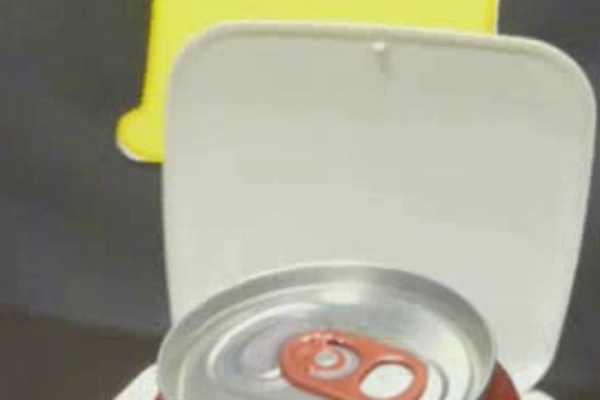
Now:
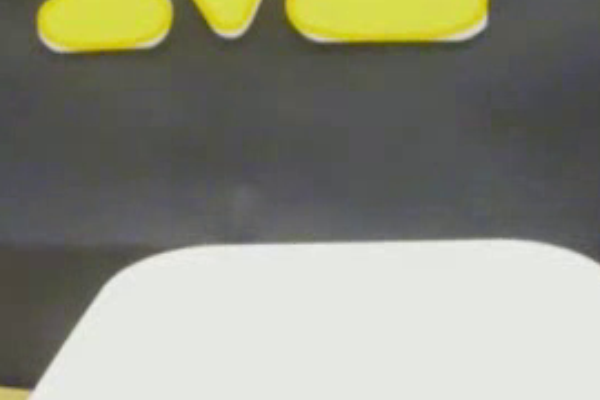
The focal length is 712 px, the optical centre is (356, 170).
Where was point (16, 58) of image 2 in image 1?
[96, 159]
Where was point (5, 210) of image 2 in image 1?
[69, 289]
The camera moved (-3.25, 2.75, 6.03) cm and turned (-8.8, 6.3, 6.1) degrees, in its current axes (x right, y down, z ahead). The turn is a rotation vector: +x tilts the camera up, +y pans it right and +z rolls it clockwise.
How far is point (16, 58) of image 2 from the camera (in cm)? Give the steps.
In image 1: (96, 159)
Lens distortion: too large to triangulate
Depth ≈ 51.8 cm
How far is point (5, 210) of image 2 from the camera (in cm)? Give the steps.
In image 1: (69, 289)
Lens distortion: too large to triangulate
Depth ≈ 54.7 cm
